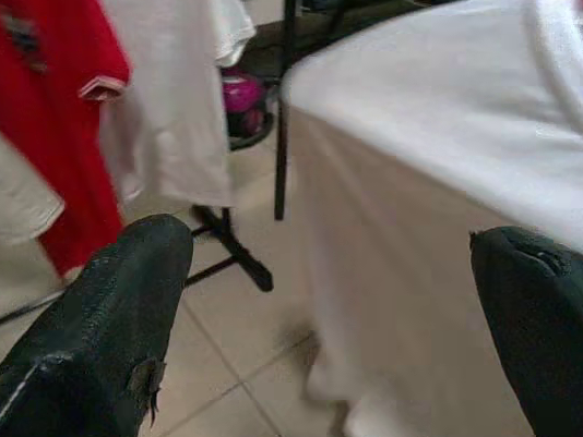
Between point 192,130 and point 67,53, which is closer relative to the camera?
point 67,53

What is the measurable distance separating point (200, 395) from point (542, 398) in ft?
2.84

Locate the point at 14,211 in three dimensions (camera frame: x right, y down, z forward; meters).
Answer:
(-0.415, -0.010, 0.667)

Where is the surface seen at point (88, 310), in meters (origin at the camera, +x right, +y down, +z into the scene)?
(-0.029, 0.013, 0.064)

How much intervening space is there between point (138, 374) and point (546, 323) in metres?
0.07

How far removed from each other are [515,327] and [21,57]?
72.5cm

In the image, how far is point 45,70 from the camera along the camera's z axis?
63.1 centimetres

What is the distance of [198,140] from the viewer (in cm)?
83.2

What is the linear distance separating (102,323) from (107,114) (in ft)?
2.63

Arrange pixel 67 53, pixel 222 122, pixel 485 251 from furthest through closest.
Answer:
pixel 222 122 → pixel 67 53 → pixel 485 251

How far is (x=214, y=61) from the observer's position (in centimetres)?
73.0

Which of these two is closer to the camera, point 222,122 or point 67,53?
point 67,53

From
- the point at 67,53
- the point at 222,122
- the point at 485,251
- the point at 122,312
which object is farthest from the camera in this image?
the point at 222,122

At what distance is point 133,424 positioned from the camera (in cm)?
7.2

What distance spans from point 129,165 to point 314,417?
0.60m

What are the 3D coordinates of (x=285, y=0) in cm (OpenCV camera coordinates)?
(-1.2, -42.7, 85.9)

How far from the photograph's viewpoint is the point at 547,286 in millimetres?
75

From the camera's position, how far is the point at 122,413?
0.222ft

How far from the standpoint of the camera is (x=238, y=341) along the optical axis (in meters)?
0.93

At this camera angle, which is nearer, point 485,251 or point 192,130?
point 485,251

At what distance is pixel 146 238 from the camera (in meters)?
0.08

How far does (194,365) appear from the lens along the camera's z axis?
895mm

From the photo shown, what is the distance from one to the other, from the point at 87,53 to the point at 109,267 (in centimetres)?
61.8
